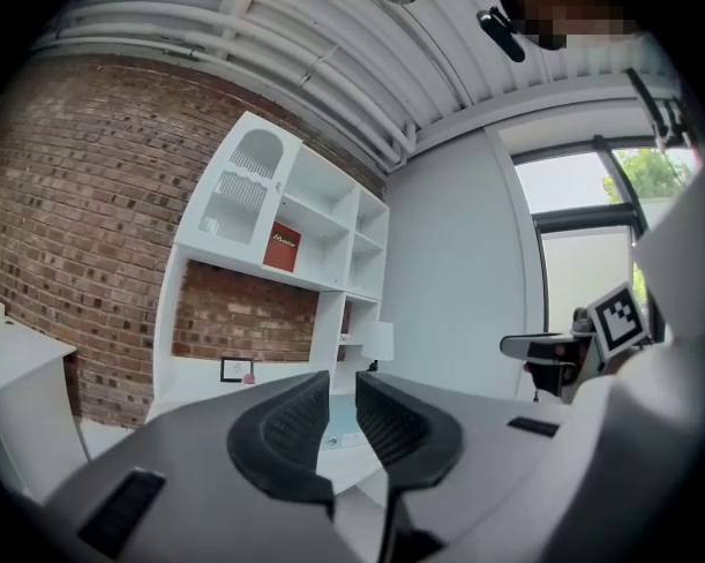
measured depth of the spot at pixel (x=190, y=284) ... 24.7 inches
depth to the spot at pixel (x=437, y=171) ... 51.9 inches
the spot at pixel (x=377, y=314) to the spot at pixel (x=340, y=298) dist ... 11.3 inches
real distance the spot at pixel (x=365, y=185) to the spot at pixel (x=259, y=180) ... 45.9 inches
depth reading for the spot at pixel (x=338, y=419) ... 17.6 inches
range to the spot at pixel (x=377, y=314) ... 40.1 inches
